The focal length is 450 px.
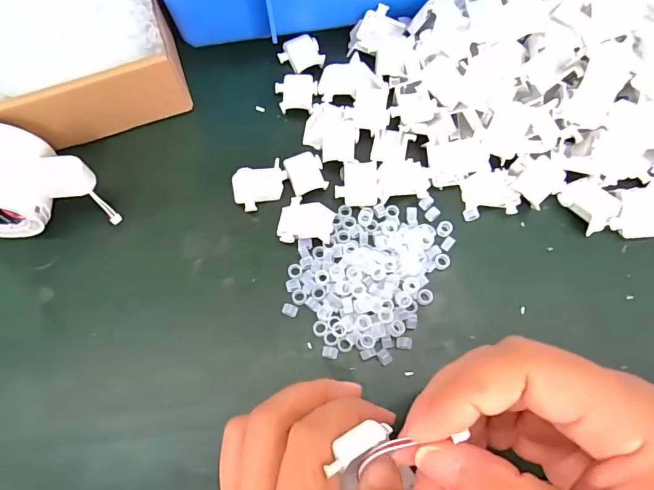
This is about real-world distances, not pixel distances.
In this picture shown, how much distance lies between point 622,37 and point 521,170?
0.092 meters

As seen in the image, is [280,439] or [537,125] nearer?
[280,439]

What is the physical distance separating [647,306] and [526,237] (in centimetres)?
7.5

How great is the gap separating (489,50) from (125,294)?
10.73 inches

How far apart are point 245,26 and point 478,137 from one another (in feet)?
0.584

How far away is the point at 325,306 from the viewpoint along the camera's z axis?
0.265m

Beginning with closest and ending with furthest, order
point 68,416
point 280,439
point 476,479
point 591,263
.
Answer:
point 476,479
point 280,439
point 68,416
point 591,263

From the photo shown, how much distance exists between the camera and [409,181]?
0.288 metres

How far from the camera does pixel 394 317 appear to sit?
10.15 inches

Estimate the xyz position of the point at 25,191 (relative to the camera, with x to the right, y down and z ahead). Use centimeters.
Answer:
(-17.6, -3.2, 25.9)

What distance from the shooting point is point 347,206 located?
28.7 cm

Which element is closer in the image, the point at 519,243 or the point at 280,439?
the point at 280,439

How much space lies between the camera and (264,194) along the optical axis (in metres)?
0.290

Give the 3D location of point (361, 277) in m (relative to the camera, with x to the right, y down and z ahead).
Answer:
(0.020, 0.019, 0.264)

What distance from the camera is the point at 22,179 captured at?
0.848ft

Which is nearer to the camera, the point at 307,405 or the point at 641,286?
the point at 307,405

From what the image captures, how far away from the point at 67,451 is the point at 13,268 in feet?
0.389

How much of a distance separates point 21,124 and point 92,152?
0.047m

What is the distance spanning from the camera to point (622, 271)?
275mm

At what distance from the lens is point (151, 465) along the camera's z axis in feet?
0.793

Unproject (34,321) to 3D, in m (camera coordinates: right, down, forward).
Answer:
(-0.177, 0.046, 0.267)

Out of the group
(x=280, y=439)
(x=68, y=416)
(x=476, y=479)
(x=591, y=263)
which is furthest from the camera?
(x=591, y=263)

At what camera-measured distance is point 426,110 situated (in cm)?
29.5
